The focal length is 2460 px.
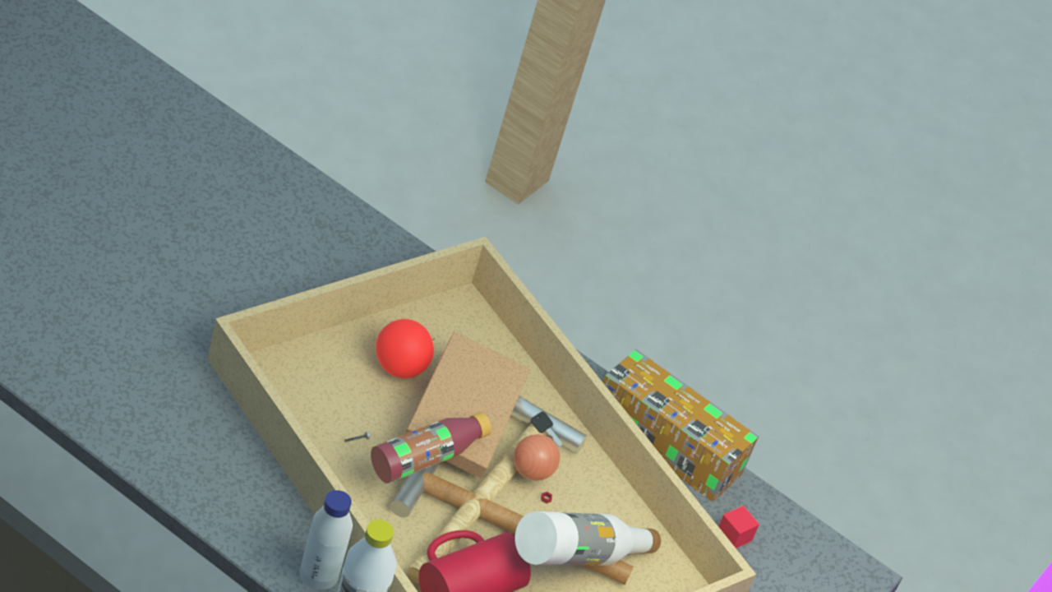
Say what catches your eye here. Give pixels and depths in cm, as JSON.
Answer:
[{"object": "box", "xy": [682, 425], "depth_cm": 304.4}]

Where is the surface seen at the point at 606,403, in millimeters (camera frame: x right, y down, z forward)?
(99, 133, 3052)

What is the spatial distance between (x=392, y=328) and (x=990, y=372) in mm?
2005

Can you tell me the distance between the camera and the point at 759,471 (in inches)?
174.57

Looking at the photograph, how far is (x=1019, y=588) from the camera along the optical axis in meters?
4.38

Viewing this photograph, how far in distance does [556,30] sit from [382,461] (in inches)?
69.08

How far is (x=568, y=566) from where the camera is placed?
115.79 inches

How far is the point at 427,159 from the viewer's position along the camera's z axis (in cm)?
482.0

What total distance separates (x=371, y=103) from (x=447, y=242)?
0.40 meters

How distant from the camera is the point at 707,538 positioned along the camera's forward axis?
9.670 feet

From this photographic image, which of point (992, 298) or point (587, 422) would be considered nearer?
point (587, 422)

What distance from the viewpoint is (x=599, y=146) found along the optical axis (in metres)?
4.96

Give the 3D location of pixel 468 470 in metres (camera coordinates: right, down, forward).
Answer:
(-0.069, 0.212, 2.983)

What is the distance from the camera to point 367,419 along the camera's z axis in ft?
9.95

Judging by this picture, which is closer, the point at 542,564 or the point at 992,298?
the point at 542,564

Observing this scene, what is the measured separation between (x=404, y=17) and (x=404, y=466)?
2354mm

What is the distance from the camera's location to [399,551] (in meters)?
2.90

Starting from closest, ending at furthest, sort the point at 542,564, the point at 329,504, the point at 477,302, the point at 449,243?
the point at 329,504 → the point at 542,564 → the point at 477,302 → the point at 449,243
